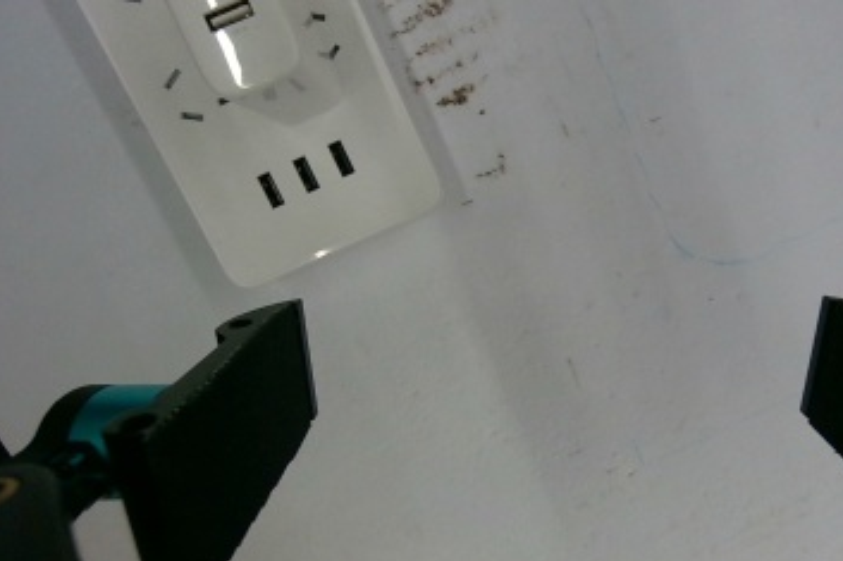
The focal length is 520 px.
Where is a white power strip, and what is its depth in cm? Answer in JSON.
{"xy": [299, 161], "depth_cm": 18.6}
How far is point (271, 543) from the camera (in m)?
0.237
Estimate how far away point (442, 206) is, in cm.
22.0
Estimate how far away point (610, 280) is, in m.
0.231
